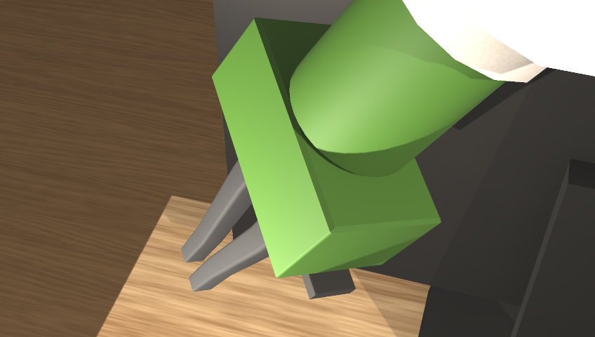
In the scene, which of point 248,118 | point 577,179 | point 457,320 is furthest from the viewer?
point 457,320

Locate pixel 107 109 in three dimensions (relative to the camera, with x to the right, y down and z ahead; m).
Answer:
(-0.532, -0.164, 2.247)

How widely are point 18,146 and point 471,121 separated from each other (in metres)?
1.784

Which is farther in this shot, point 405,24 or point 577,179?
point 577,179

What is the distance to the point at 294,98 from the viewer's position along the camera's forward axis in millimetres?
316

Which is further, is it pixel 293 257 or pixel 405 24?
pixel 293 257

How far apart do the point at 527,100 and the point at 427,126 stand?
288 mm

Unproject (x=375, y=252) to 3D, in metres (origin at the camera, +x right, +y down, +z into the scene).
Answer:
(0.033, 0.036, 0.344)

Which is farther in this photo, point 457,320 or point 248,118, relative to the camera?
point 457,320

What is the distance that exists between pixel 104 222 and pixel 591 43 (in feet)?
5.971

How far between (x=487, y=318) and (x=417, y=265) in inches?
5.61

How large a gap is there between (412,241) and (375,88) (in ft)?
0.294

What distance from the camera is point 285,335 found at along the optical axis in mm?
802

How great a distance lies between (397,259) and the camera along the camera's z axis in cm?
71.3

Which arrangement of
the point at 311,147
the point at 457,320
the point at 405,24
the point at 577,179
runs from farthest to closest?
the point at 457,320, the point at 577,179, the point at 311,147, the point at 405,24

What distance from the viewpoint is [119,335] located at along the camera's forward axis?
2.631 feet

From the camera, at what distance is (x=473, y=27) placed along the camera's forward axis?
0.247 metres

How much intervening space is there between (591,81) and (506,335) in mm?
342

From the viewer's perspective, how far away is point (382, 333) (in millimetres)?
804

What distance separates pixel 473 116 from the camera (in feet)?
1.903

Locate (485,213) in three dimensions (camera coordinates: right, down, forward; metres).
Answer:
(0.151, 0.036, 0.642)

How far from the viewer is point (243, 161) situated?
0.350 meters

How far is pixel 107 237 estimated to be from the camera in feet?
6.281
